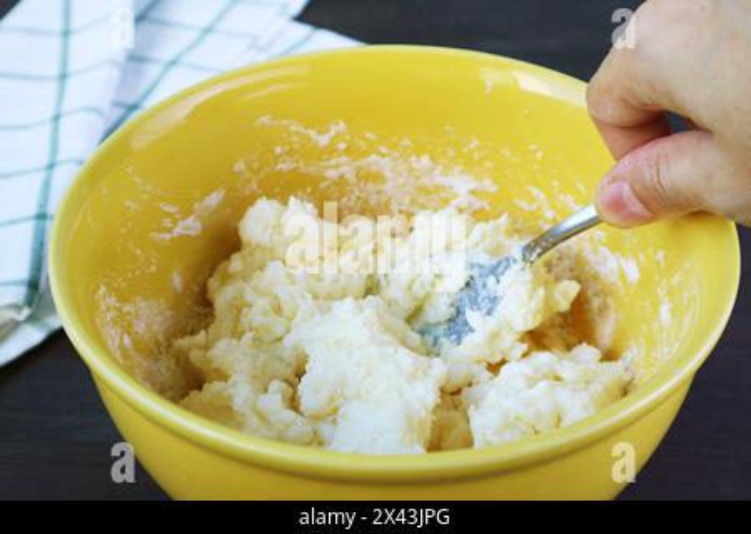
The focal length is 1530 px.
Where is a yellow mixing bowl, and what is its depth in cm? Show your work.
Position in the image: (401, 112)
Edges: (55, 232), (731, 292)
Size in the image = √((731 − 55)² + (292 − 232)²) = 679 px
Real size ≈ 22.3 cm
Distance from the camera = focal length × real size / size in the image = 1530 × 22.3 / 679 = 50.2 cm
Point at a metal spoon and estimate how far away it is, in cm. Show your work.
Position in the image: (496, 271)
Edges: (426, 339), (593, 206)
Size in the image = √((593 − 426)² + (339 − 206)²) = 213 px
Real size ≈ 7.1 cm
Distance from the camera = focal length × real size / size in the image = 1530 × 7.1 / 213 = 51.0 cm
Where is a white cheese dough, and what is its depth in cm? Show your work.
Position in the image: (369, 346)
Edges: (179, 339), (626, 369)
Size in the image = √((626 − 179)² + (369 − 339)²) = 448 px
Real size ≈ 14.4 cm
Distance from the camera = focal length × real size / size in the image = 1530 × 14.4 / 448 = 49.2 cm
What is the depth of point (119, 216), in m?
0.491
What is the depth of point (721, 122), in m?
0.415
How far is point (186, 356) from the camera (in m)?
0.506
